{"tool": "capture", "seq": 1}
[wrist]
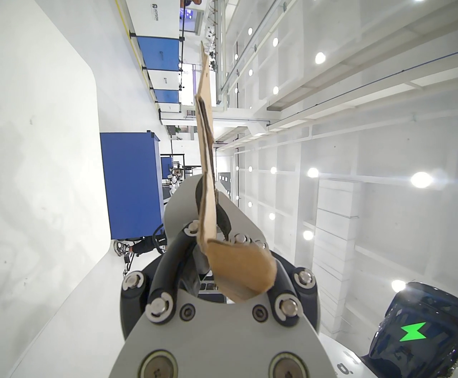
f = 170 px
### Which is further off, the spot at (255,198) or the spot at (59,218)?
Of the spot at (255,198) and the spot at (59,218), the more remote from the camera is the spot at (255,198).

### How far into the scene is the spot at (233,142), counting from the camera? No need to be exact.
By my estimate, the spot at (233,142) is 6.6 m from the camera.

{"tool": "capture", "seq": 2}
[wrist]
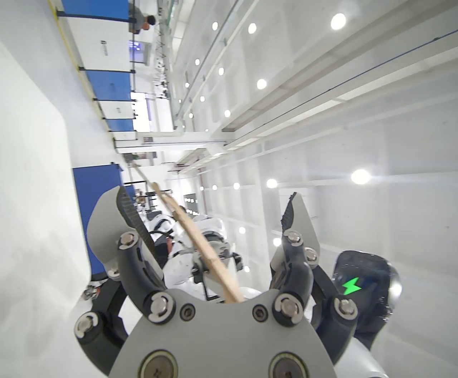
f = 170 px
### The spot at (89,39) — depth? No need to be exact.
The spot at (89,39) lies at roughly 2.7 m from the camera.

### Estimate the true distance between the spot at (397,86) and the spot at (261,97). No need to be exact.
From the spot at (397,86) to the spot at (261,97) it is 2.8 m.

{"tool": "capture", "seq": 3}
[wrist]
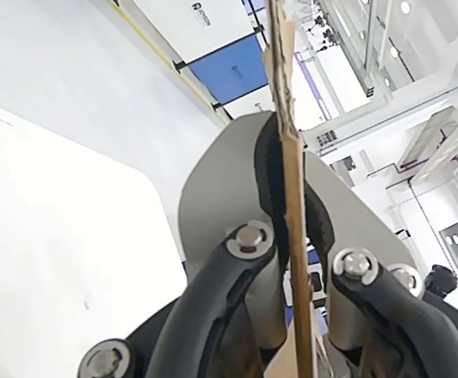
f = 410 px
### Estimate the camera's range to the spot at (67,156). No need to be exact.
The distance between the lens and the spot at (67,156) is 0.6 m.

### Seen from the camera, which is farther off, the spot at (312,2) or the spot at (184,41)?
Measured from the camera, the farther of the spot at (312,2) and the spot at (184,41) is the spot at (312,2).

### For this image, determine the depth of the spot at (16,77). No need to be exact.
The camera depth at the spot at (16,77) is 1.9 m.

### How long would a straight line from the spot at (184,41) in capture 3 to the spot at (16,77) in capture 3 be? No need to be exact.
A string stretched from the spot at (184,41) in capture 3 to the spot at (16,77) in capture 3 would measure 2.8 m.

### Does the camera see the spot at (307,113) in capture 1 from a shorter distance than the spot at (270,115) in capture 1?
yes

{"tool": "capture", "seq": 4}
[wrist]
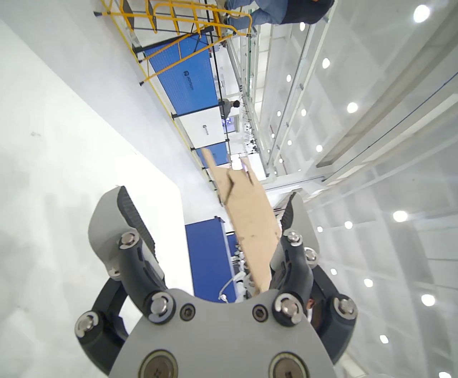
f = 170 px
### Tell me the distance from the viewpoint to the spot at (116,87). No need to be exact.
Seen from the camera, the spot at (116,87) lies at a depth of 1.7 m.

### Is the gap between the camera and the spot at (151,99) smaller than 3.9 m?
yes

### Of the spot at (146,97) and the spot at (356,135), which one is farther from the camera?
Measured from the camera, the farther of the spot at (356,135) and the spot at (146,97) is the spot at (356,135).

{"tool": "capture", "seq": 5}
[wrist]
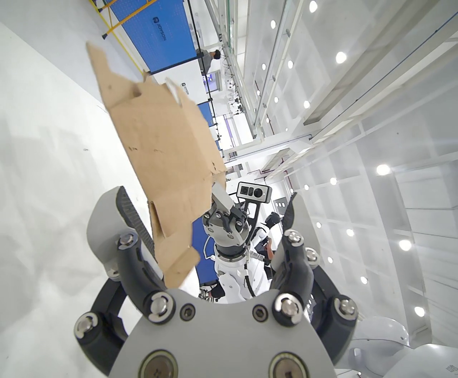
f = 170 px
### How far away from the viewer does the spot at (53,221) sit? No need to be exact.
The depth of the spot at (53,221) is 0.2 m.

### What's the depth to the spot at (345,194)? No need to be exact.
Looking through the camera, the spot at (345,194) is about 4.4 m away.

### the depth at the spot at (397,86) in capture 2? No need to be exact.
The z-distance from the camera to the spot at (397,86) in capture 2 is 2.4 m.

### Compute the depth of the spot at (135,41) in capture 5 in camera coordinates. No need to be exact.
From the lens, the spot at (135,41) in capture 5 is about 2.5 m away.

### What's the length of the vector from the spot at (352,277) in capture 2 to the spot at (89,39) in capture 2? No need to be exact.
Measured point to point, the spot at (352,277) in capture 2 and the spot at (89,39) in capture 2 are 4.5 m apart.

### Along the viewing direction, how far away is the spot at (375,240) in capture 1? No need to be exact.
Along the camera's viewing axis, the spot at (375,240) in capture 1 is 2.9 m out.

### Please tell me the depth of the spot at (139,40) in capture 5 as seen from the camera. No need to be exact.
The spot at (139,40) in capture 5 is at a depth of 2.5 m.

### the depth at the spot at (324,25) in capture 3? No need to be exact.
The spot at (324,25) in capture 3 lies at roughly 6.5 m from the camera.

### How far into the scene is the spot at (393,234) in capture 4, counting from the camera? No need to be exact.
Relative to the camera, the spot at (393,234) in capture 4 sits at a depth of 3.5 m.

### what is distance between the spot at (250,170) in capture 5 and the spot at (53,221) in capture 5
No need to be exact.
Taking depth into account, the spot at (250,170) in capture 5 and the spot at (53,221) in capture 5 are 7.0 m apart.

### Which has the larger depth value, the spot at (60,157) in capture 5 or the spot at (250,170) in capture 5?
Out of the spot at (60,157) in capture 5 and the spot at (250,170) in capture 5, the one further from the camera is the spot at (250,170) in capture 5.

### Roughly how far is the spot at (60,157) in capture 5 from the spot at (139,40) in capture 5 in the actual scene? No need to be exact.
The actual distance between the spot at (60,157) in capture 5 and the spot at (139,40) in capture 5 is close to 3.4 m.

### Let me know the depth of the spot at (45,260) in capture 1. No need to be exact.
The estimated depth of the spot at (45,260) in capture 1 from the camera is 0.3 m.

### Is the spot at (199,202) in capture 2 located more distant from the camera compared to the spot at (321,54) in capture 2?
yes

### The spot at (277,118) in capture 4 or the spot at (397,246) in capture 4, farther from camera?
From the camera's viewpoint, the farther of the spot at (277,118) in capture 4 and the spot at (397,246) in capture 4 is the spot at (277,118) in capture 4.

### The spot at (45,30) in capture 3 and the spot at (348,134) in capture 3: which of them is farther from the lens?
Ranking the spot at (45,30) in capture 3 and the spot at (348,134) in capture 3 by depth, the farther comes out as the spot at (348,134) in capture 3.

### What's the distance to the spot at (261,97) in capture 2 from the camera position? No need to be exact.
The spot at (261,97) in capture 2 appears at a camera distance of 4.5 m.

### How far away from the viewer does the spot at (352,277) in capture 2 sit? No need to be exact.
The camera depth at the spot at (352,277) in capture 2 is 0.5 m.

